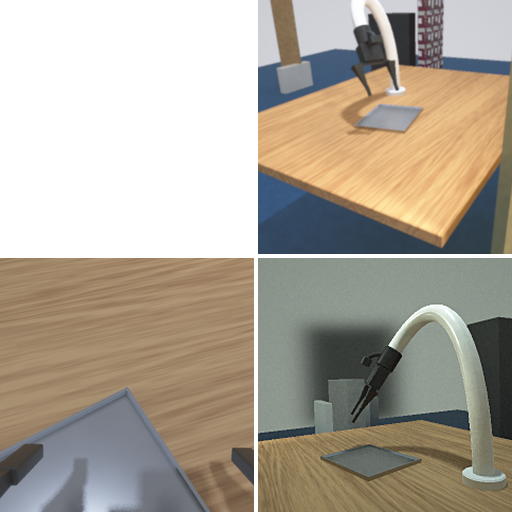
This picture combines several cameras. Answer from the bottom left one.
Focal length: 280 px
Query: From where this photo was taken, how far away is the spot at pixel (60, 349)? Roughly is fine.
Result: 13 inches
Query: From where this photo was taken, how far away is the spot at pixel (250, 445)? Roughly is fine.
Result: 11 inches
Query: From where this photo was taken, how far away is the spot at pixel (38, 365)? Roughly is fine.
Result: 12 inches
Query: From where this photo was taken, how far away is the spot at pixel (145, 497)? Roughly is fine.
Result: 10 inches
